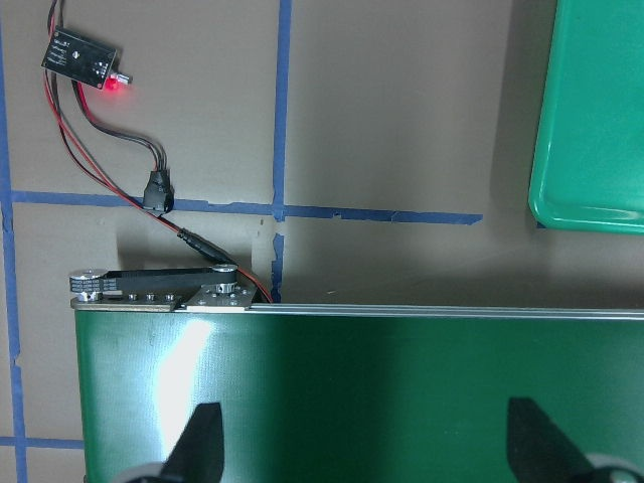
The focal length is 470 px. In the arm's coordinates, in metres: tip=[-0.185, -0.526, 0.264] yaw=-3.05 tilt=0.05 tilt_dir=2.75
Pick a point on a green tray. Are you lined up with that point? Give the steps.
Green tray: pixel (587, 186)
Going straight down, the gripper lands at: (328, 266)
Offset right in the image ≈ 0.236 m
Offset up in the image ≈ 0.068 m
Image right, in the arm's axes = (cos(yaw), sin(yaw)) = (cos(-3.05), sin(-3.05)) = (-0.996, -0.091)
Image up, in the arm's axes = (-sin(yaw), cos(yaw)) = (0.091, -0.996)
Move = offset right × image right + offset up × image up = 0.236 × (-0.996, -0.091) + 0.068 × (0.091, -0.996) = (-0.229, -0.089) m
Goal = tip + move = (-0.185, -0.526) + (-0.229, -0.089) = (-0.414, -0.615) m
Length of the move = √((-0.229)² + (-0.089)²) = 0.246 m
Lined up (within 0.02 m)? 0.246 ≥ 0.02, so no
